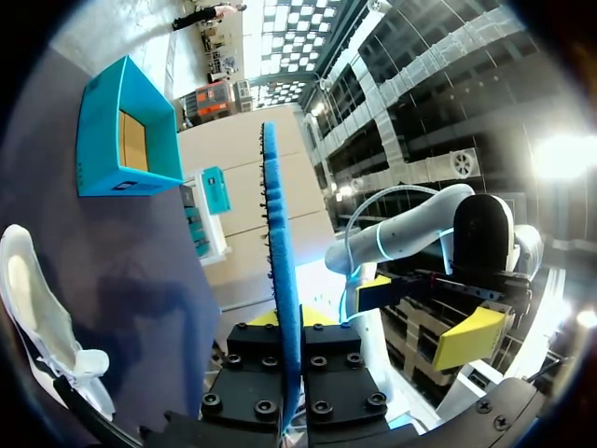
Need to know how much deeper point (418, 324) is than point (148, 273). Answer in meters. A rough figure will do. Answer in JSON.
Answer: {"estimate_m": 4.1}
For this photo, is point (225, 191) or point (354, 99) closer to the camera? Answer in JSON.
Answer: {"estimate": "point (225, 191)"}
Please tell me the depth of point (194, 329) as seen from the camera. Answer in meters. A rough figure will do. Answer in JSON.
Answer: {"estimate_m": 0.6}
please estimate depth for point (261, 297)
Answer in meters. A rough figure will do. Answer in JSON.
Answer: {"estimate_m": 2.1}
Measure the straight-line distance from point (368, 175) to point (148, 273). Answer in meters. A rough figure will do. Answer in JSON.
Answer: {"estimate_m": 6.2}
